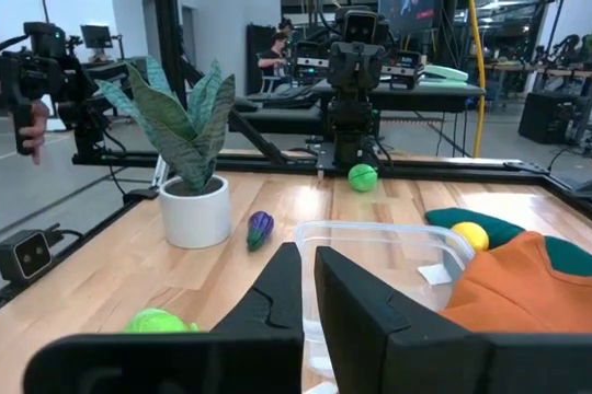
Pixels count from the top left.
Operator: Must the jaws be moved left so they line up with the purple eggplant near x=262, y=219?
[A] No
[B] Yes
Robot: [B] Yes
Operator: From the fingertips, how far forward (along the gripper axis) is the purple eggplant near x=262, y=219?
[A] 129.7 cm
[B] 34.7 cm
[C] 250.9 cm
[D] 67.1 cm
Robot: [B] 34.7 cm
